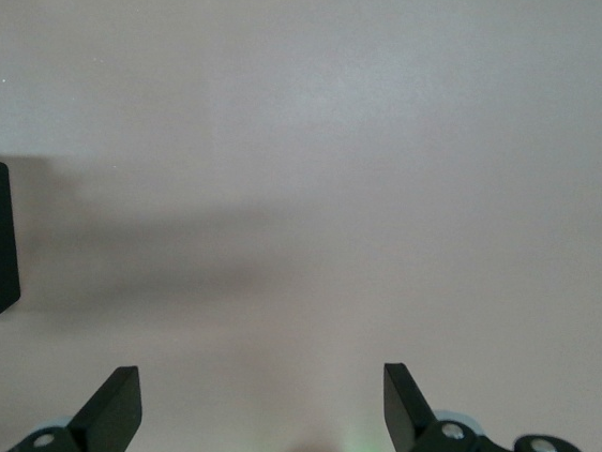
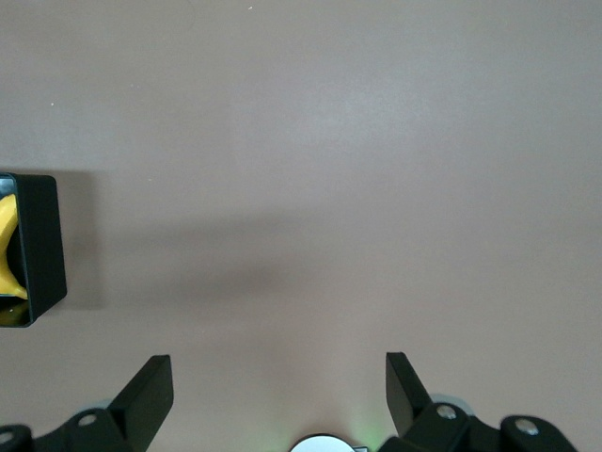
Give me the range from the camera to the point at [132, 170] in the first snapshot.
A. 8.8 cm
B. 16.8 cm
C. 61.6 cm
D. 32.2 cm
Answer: C
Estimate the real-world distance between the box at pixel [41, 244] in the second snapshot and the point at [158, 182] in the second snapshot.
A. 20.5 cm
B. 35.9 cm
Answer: A
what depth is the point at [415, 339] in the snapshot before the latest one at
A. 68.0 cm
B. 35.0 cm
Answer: A
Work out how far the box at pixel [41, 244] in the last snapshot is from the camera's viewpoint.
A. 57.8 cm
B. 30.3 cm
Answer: A
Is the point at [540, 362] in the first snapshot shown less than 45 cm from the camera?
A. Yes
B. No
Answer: B
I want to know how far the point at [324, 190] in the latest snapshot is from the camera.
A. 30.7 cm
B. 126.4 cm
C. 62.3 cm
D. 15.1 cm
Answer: C
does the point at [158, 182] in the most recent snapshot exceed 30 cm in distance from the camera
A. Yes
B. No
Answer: A
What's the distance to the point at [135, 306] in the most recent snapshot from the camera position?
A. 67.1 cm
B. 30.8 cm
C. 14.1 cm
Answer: A
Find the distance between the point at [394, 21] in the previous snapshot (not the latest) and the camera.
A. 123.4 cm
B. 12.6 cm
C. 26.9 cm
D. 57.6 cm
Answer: D
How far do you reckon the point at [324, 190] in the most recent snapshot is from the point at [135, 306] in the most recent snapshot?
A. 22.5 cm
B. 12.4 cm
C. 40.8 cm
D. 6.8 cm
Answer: C
